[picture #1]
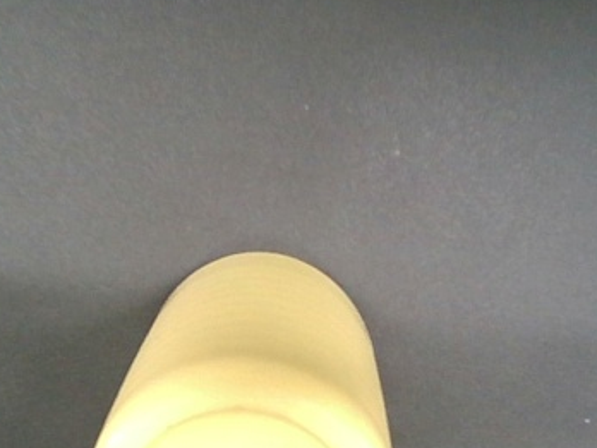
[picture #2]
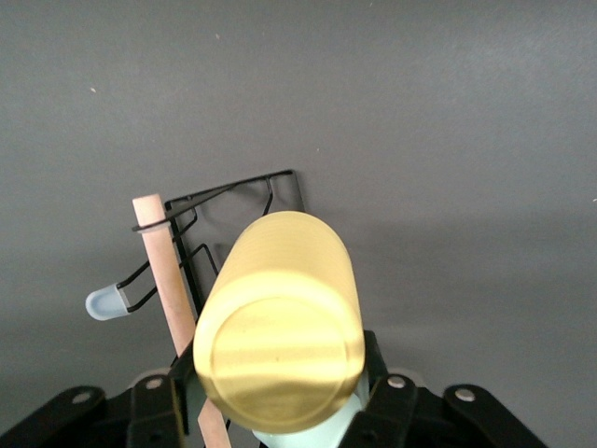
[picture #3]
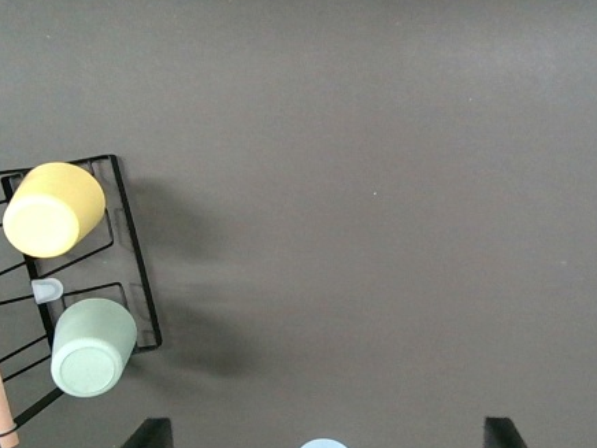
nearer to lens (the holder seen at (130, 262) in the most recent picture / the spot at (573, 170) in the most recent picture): the spot at (573, 170) in the most recent picture
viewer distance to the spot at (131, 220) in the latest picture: 61.5 centimetres
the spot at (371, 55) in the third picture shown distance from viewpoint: 54.7 centimetres
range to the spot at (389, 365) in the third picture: 59.4 centimetres
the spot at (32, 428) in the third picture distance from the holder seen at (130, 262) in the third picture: 25.9 centimetres
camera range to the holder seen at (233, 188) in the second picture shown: 35.5 centimetres
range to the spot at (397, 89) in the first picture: 20.2 centimetres
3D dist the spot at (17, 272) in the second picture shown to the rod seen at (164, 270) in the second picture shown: 29.8 centimetres
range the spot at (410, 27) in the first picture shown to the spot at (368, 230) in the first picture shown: 6.1 centimetres
